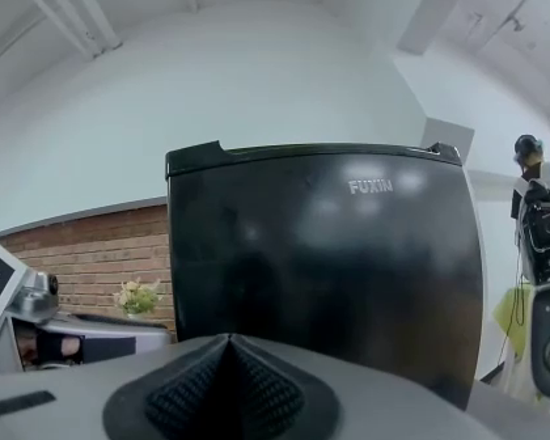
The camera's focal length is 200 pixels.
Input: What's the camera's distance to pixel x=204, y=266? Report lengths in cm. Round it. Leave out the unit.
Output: 17
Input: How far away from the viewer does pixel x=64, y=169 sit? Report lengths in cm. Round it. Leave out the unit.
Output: 72
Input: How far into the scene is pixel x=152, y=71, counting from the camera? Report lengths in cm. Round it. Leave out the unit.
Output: 92
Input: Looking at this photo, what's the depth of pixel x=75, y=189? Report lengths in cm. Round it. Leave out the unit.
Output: 71
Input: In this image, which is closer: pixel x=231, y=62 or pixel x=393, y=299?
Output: pixel x=393, y=299
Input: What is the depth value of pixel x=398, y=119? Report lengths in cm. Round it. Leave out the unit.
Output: 96
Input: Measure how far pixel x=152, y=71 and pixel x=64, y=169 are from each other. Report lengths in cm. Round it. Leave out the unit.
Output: 79
